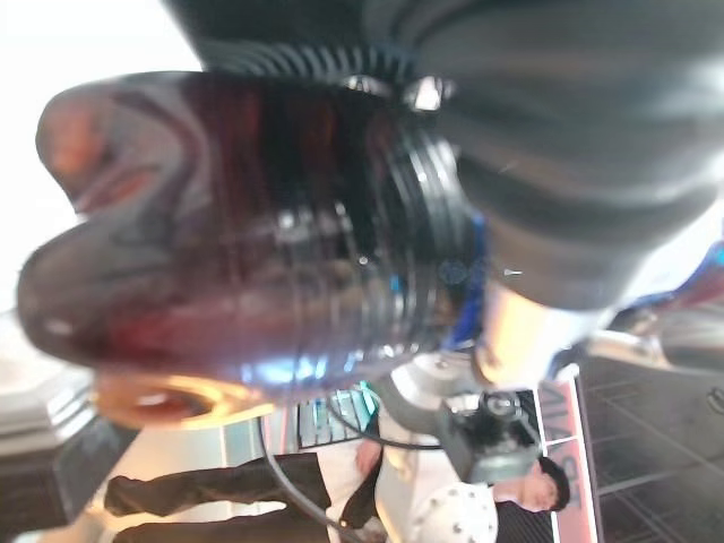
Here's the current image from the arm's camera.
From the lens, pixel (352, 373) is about 81 mm away.
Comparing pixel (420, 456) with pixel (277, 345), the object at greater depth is pixel (420, 456).
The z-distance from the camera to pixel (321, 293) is 70 mm.
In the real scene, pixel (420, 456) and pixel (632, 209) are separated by 212 mm, point to point.
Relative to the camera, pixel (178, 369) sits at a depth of 62 mm.
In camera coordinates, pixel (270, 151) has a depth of 71 mm.
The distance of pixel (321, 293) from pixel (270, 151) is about 30 mm.
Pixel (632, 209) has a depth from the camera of 49 mm.
